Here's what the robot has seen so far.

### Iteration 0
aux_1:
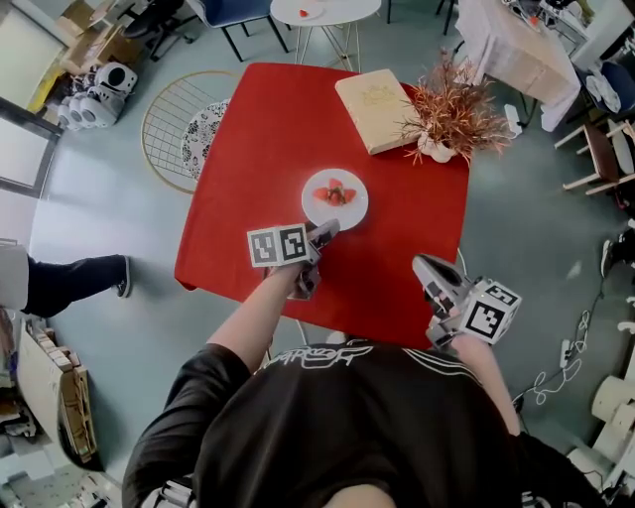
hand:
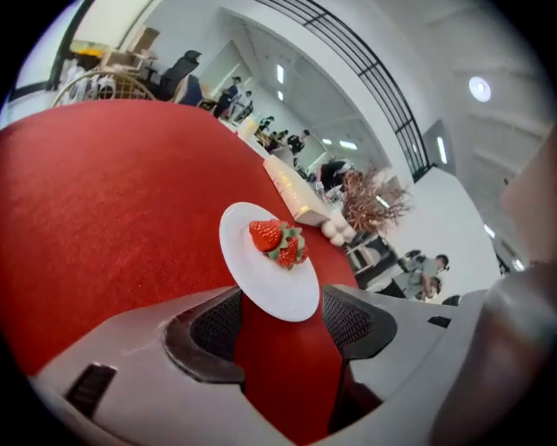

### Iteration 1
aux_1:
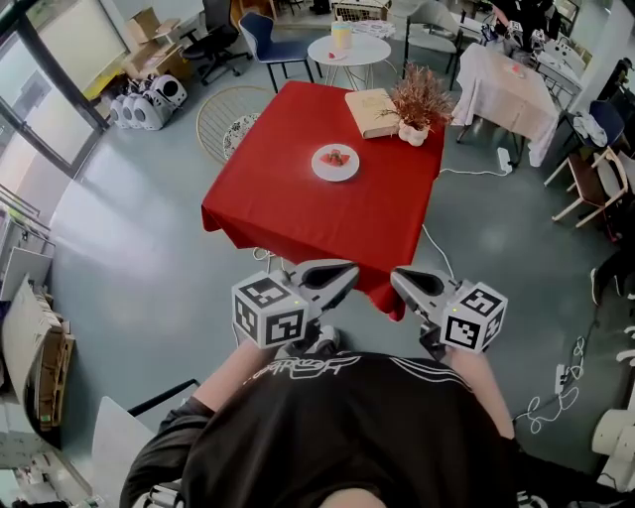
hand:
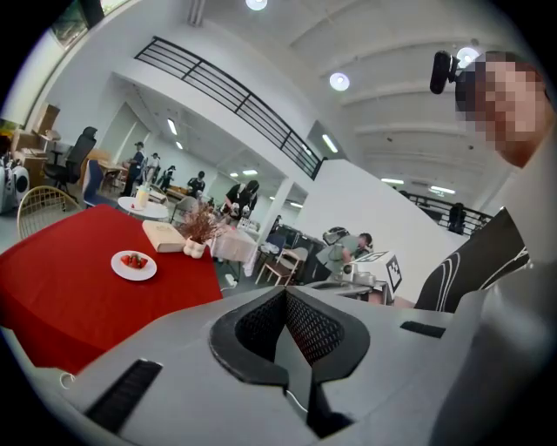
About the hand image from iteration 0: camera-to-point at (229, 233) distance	11.3cm
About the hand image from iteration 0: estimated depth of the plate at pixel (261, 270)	10.9cm
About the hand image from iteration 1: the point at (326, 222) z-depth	344.4cm
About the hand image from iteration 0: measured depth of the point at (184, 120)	20.1cm
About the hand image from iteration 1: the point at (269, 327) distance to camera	8.2cm
